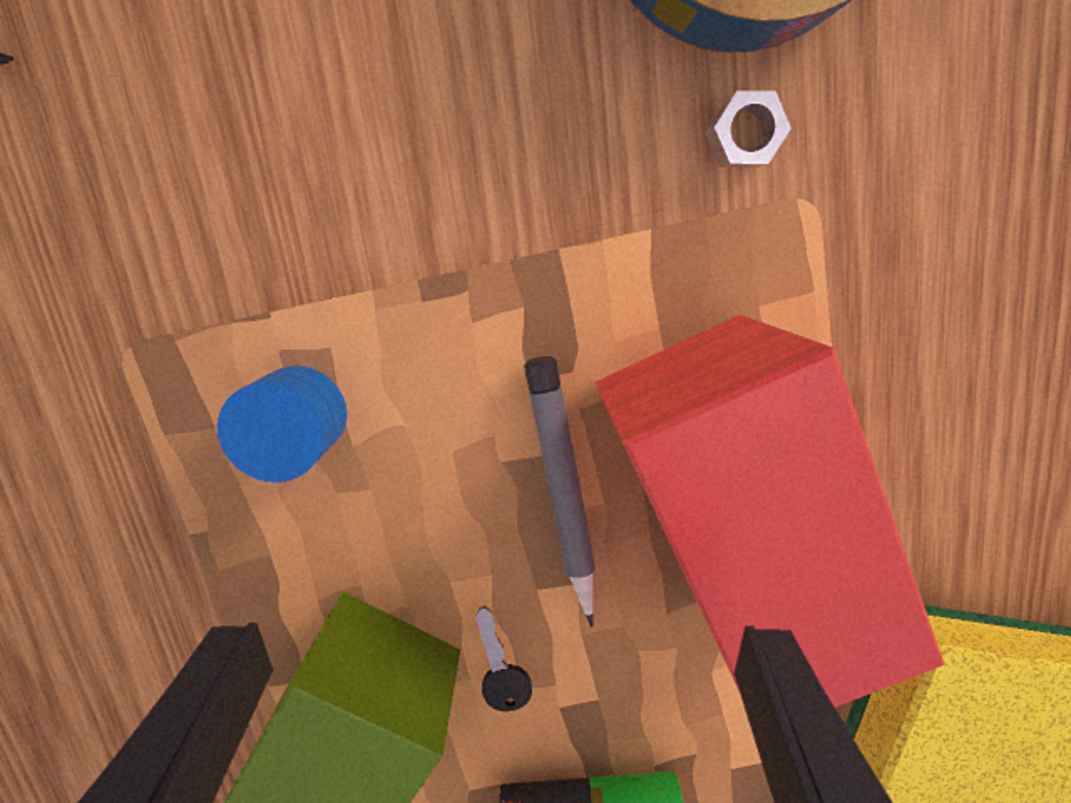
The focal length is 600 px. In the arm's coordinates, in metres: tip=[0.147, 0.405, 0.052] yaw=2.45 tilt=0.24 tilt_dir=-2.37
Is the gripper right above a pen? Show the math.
Pen: pixel (563, 477)
Going straight down, the gripper lands at: (511, 490)
Offset right in the image ≈ 0.017 m
Offset up in the image ≈ 0.009 m
Image right, in the arm's axes = (cos(yaw), sin(yaw)) = (cos(2.45), sin(2.45)) = (-0.770, 0.638)
Image up, in the arm's axes = (-sin(yaw), cos(yaw)) = (-0.638, -0.770)
Move = offset right * image right + offset up * image up = 0.017 * (-0.770, 0.638) + 0.009 * (-0.638, -0.770) = (-0.019, 0.004) m
Target = tip + move = (0.147, 0.405) + (-0.019, 0.004) = (0.128, 0.409) m
Distance to move = sqrt((-0.019)^2 + 0.004^2) = 0.019 m
Lined up (within 0.02 m)? 0.019 < 0.02, so yes
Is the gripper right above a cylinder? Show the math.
Cylinder: pixel (281, 424)
Going straight down, the gripper lands at: (511, 490)
Offset right in the image ≈ -0.067 m
Offset up in the image ≈ 0.033 m
Image right, in the arm's axes = (cos(yaw), sin(yaw)) = (cos(2.45), sin(2.45)) = (-0.770, 0.638)
Image up, in the arm's axes = (-sin(yaw), cos(yaw)) = (-0.638, -0.770)
Move = offset right * image right + offset up * image up = -0.067 * (-0.770, 0.638) + 0.033 * (-0.638, -0.770) = (0.031, -0.068) m
Target = tip + move = (0.147, 0.405) + (0.031, -0.068) = (0.178, 0.337) m
Distance to move = sqrt(0.031^2 + (-0.068)^2) = 0.075 m
Lined up (within 0.02 m)? 0.075 >= 0.02, so no
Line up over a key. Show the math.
Key: pixel (501, 673)
Going straight down, the gripper lands at: (511, 490)
Offset right in the image ≈ -0.005 m
Offset up in the image ≈ -0.073 m
Image right, in the arm's axes = (cos(yaw), sin(yaw)) = (cos(2.45), sin(2.45)) = (-0.770, 0.638)
Image up, in the arm's axes = (-sin(yaw), cos(yaw)) = (-0.638, -0.770)
Move = offset right * image right + offset up * image up = -0.005 * (-0.770, 0.638) + (-0.073) * (-0.638, -0.770) = (0.050, 0.053) m
Target = tip + move = (0.147, 0.405) + (0.050, 0.053) = (0.197, 0.458) m
Distance to move = sqrt(0.050^2 + 0.053^2) = 0.073 m
Lined up before the move (within 0.02 m)? 0.073 >= 0.02, so no
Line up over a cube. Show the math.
Cube: pixel (355, 715)
Going straight down, the gripper lands at: (511, 490)
Offset right in the image ≈ -0.046 m
Offset up in the image ≈ -0.050 m
Image right, in the arm's axes = (cos(yaw), sin(yaw)) = (cos(2.45), sin(2.45)) = (-0.770, 0.638)
Image up, in the arm's axes = (-sin(yaw), cos(yaw)) = (-0.638, -0.770)
Move = offset right * image right + offset up * image up = -0.046 * (-0.770, 0.638) + (-0.050) * (-0.638, -0.770) = (0.067, 0.009) m
Target = tip + move = (0.147, 0.405) + (0.067, 0.009) = (0.214, 0.414) m
Distance to move = sqrt(0.067^2 + 0.009^2) = 0.068 m
Lined up before the move (within 0.02 m)? 0.068 >= 0.02, so no
